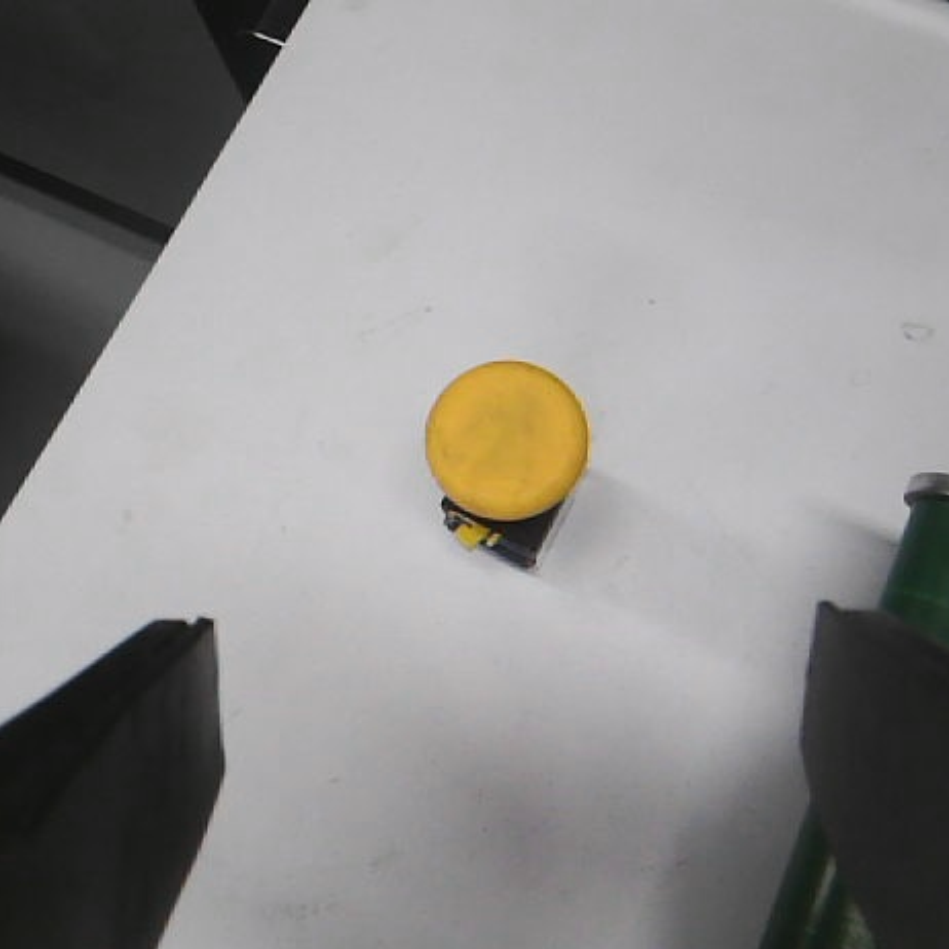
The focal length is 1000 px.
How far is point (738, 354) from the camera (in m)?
0.32
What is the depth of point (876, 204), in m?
0.33
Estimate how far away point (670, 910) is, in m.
0.27
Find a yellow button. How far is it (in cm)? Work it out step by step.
Location: (506, 426)
Edges: (426, 441), (588, 441)
Span in pixels = 588 - 426 = 162 px
Physical span ~ 3.8 cm
Distance = focal length * physical span / span in pixels = 1000 * 3.8 / 162 = 23.5 cm
